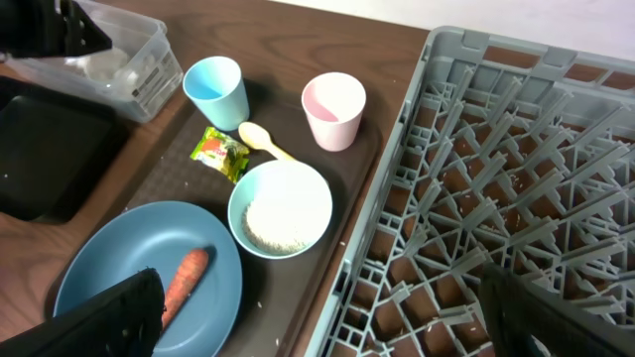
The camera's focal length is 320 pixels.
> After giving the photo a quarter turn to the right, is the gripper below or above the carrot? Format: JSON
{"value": "below"}
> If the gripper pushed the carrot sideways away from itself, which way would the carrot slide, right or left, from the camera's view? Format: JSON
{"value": "left"}
